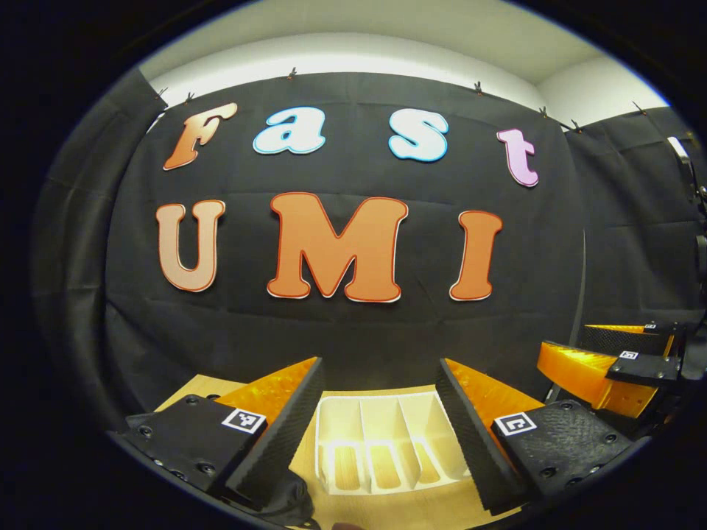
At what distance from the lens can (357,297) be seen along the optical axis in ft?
2.152

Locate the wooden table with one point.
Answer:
[426, 507]

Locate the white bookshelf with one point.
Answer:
(381, 442)

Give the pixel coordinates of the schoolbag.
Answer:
(289, 501)

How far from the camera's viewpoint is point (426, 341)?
69.3 cm

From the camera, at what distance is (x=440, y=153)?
62.9 cm

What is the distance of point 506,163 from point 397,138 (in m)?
0.418

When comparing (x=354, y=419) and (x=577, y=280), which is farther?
(x=577, y=280)

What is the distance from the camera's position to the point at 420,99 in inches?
24.11

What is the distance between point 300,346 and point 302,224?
0.418 meters

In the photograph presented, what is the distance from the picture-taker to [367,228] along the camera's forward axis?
0.640 m

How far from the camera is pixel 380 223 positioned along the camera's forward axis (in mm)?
641

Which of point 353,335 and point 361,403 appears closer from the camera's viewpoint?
point 361,403

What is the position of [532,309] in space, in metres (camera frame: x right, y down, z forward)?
(0.688, 0.194, 0.702)

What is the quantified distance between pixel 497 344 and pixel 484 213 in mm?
536

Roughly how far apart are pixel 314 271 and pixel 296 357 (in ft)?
1.077

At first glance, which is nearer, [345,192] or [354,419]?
[354,419]

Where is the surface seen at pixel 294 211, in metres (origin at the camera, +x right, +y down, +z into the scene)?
(-0.165, -0.169, 0.629)

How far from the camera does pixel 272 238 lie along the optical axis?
64.2 centimetres

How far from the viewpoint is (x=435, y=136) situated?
62.4cm
